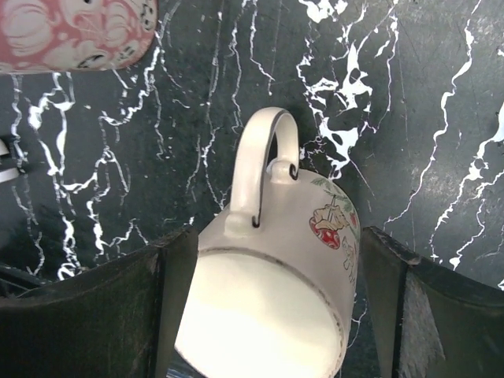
Do I correct left or right to get aligned with the pink ceramic mug? left
Question for the scene: gripper goes 3 centimeters ahead in its facing direction — is the pale beige curved handle at x=272, y=121 still beyond it? Yes.
Is the pale beige curved handle at x=272, y=121 left or right of the gripper, and by how much, in cm? Approximately 0.3 centimeters left.
I need the approach-axis distance from the fingertips to the pink ceramic mug. (Unit: cm) The pink ceramic mug is 7.2 centimeters ahead.
